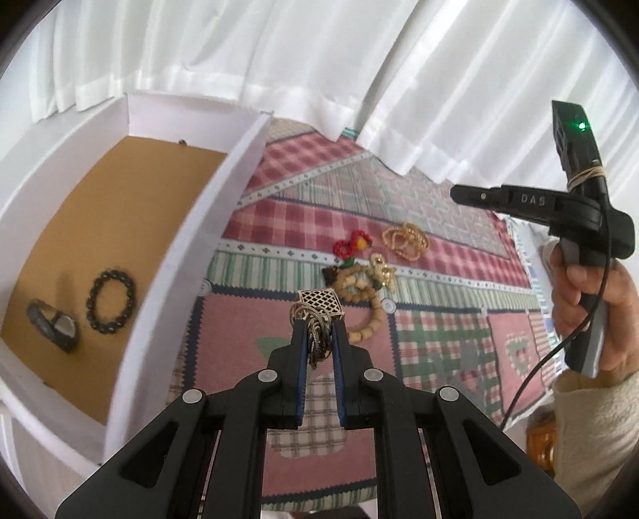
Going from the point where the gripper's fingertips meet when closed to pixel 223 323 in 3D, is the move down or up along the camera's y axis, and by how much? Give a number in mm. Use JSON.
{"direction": "down", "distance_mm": 30}

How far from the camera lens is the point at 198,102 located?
0.305 metres

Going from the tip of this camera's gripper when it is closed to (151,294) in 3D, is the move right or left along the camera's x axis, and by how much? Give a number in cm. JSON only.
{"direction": "left", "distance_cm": 11.7}

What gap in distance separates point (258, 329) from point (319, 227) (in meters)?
0.182

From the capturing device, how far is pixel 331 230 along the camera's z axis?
37.6cm

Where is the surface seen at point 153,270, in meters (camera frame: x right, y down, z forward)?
(-0.192, 0.007, 0.244)

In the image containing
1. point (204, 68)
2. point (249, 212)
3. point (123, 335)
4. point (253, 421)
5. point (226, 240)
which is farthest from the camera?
point (204, 68)

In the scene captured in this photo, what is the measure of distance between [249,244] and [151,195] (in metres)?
0.172

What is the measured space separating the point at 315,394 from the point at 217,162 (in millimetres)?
376

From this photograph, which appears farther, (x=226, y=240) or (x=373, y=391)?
(x=226, y=240)

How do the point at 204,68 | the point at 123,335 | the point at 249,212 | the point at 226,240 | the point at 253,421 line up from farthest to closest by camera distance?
the point at 204,68, the point at 249,212, the point at 226,240, the point at 123,335, the point at 253,421

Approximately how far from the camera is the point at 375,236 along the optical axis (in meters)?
0.402

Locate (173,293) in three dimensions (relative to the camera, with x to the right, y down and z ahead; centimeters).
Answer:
(-11.1, 2.2, 16.7)

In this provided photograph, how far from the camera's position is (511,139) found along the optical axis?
47.0 cm

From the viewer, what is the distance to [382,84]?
44.8 centimetres

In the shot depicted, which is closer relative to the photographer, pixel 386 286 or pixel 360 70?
pixel 386 286

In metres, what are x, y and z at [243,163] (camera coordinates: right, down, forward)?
(-0.091, -0.124, 0.277)

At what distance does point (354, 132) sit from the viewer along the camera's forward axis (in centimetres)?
57.4

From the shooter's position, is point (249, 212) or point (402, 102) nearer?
point (249, 212)

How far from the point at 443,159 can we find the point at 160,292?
67.7 centimetres

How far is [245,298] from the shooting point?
0.901 feet

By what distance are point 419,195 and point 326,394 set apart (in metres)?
0.481

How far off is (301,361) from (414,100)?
0.573 m

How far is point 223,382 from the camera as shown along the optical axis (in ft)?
0.715

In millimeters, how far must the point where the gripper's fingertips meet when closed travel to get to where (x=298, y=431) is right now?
163

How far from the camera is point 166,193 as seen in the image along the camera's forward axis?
0.304 m

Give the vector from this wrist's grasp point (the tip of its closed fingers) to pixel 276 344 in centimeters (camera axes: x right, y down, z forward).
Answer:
(-4.4, 5.4, 12.8)
